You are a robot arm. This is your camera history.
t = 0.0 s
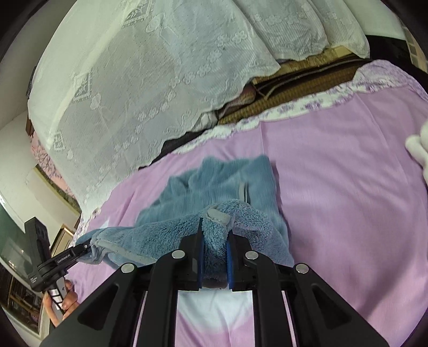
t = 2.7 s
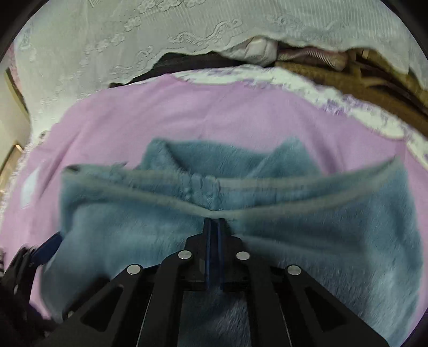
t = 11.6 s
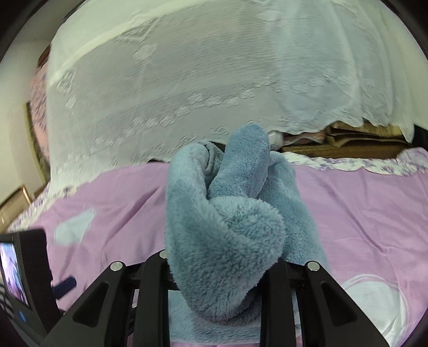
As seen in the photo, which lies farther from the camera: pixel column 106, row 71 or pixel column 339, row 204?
Pixel column 106, row 71
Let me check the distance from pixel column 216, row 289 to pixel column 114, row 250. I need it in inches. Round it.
Around 10 inches
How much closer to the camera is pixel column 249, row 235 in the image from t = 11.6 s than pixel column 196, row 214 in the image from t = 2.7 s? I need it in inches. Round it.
2 inches
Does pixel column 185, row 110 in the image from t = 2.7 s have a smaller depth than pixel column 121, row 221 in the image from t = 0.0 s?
Yes
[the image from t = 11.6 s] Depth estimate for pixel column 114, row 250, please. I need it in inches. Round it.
Around 9 inches
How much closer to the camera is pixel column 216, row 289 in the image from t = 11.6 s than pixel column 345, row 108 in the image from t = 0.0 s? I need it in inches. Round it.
7 inches
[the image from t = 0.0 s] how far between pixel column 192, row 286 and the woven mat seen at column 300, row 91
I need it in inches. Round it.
Around 23 inches
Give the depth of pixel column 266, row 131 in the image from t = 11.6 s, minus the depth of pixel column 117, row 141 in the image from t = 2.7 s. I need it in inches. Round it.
11 inches
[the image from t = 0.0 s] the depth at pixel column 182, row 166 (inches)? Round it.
Around 19 inches
